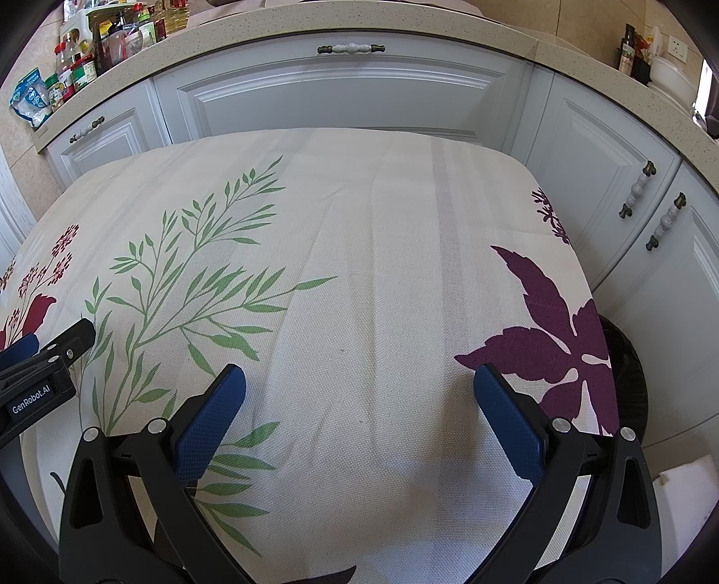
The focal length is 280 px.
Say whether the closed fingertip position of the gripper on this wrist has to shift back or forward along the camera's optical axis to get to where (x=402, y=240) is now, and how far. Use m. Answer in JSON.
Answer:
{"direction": "forward", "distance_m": 0.028}

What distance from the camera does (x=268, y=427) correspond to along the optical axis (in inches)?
3.80

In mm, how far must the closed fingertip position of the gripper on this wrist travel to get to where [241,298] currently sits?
70

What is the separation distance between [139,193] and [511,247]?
0.34 m

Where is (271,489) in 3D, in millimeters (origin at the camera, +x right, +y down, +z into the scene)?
(-34, 76, 82)

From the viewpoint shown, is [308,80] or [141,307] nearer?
[141,307]

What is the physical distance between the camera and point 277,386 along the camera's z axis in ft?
0.35

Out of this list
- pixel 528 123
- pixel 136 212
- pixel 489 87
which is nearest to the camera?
pixel 136 212

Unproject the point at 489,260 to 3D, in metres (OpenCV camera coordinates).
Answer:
(0.075, -0.017, 0.149)

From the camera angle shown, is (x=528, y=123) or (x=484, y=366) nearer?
(x=484, y=366)

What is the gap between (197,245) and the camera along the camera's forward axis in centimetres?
15.6

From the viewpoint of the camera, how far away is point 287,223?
16.5 centimetres

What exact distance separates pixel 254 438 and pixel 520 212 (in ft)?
0.72

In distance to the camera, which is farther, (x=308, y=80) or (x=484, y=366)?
(x=308, y=80)

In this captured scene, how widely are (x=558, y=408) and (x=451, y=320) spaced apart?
7.0 centimetres

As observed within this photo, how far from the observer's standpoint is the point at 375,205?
176mm

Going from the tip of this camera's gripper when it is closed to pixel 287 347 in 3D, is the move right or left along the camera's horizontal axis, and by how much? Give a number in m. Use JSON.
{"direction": "left", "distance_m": 0.034}

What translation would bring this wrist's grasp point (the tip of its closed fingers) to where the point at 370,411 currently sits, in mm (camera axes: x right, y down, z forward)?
(3, 12, -27)

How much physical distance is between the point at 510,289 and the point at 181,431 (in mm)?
160

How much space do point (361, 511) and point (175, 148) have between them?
40.9 centimetres

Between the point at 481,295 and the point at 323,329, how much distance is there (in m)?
0.08

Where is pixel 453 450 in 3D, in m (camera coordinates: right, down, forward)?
(0.036, 0.063, 0.091)

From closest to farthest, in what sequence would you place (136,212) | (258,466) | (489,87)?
(258,466) → (136,212) → (489,87)

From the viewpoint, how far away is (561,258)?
0.501 ft

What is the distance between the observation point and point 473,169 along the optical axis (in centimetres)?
21.4

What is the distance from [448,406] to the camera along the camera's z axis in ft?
0.34

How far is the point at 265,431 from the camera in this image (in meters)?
0.10
